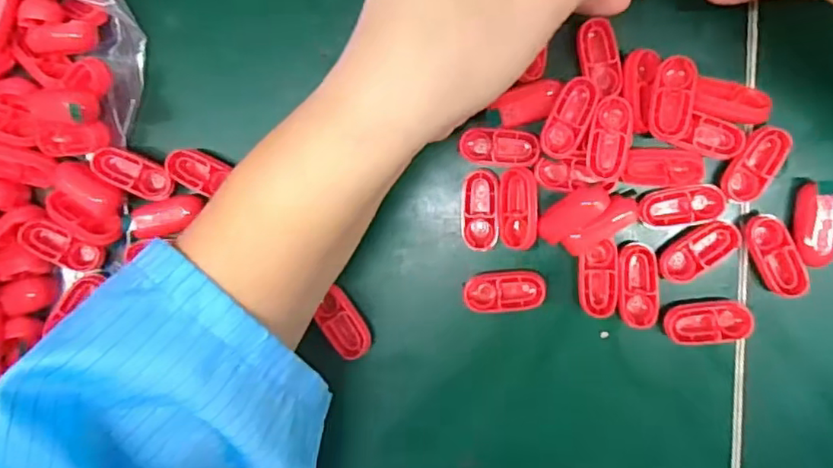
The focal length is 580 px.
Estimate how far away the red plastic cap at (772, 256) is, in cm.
23.6
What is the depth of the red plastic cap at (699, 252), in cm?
23.9
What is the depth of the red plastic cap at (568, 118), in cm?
23.6
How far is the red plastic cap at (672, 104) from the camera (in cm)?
23.2
